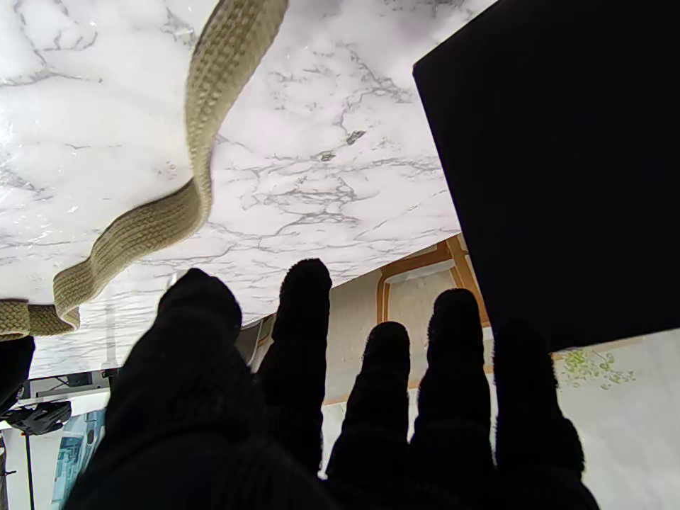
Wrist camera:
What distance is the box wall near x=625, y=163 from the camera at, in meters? Approximately 0.128 m
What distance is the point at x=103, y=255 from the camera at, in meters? Approximately 0.301 m
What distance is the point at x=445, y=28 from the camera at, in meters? Approximately 0.172 m
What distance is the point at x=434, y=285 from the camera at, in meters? Approximately 0.600 m
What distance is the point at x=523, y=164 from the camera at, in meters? Approximately 0.151 m
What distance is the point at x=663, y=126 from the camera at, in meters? Approximately 0.122 m
